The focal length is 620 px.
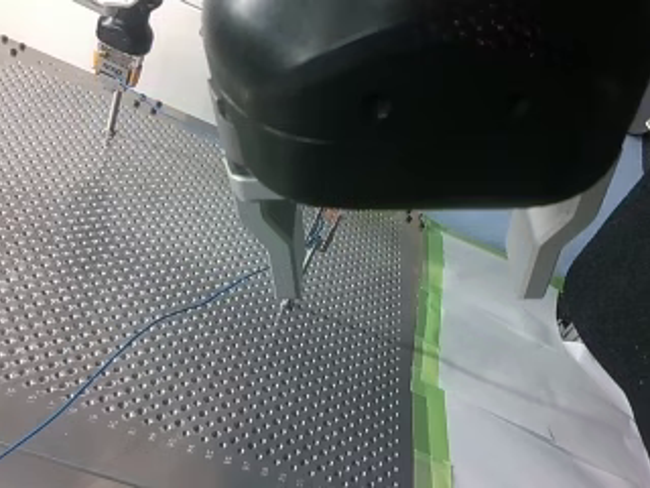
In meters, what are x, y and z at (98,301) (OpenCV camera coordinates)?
(-0.263, 0.068, 0.736)

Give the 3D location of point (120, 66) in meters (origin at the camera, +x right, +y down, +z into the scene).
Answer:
(-0.285, -0.248, 0.894)

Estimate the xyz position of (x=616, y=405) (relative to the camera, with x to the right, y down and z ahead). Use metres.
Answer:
(0.481, 0.267, 0.990)

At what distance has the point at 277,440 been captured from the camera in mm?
679

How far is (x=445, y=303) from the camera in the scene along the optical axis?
3.308 ft

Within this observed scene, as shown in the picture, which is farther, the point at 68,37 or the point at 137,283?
the point at 68,37

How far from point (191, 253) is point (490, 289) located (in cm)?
54.4

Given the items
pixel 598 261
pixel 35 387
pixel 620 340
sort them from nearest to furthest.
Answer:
1. pixel 35 387
2. pixel 620 340
3. pixel 598 261

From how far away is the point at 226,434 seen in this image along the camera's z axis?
0.662m

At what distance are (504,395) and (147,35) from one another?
719 millimetres

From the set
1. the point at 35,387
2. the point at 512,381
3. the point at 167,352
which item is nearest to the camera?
the point at 35,387

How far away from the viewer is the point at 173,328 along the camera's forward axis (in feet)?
2.454

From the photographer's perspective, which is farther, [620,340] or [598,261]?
[598,261]

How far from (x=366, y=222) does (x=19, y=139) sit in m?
0.555

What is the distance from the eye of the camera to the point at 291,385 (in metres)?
0.747

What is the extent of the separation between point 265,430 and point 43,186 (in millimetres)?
452

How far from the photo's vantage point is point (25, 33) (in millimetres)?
1140

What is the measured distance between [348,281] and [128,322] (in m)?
0.346

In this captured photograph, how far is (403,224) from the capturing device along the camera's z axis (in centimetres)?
114.9

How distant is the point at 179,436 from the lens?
0.640 meters

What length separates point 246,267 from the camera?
884mm

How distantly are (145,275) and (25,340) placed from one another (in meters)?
0.173
